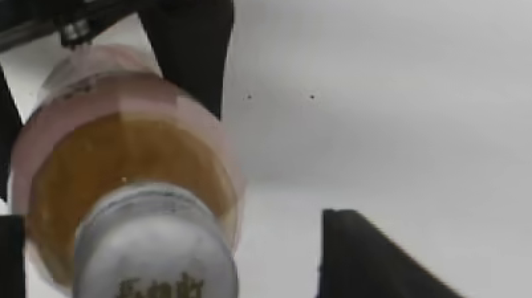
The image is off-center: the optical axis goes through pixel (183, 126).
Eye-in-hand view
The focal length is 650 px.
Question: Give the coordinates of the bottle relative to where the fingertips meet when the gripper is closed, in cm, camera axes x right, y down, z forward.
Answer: (-0.7, -2.0, 1.6)

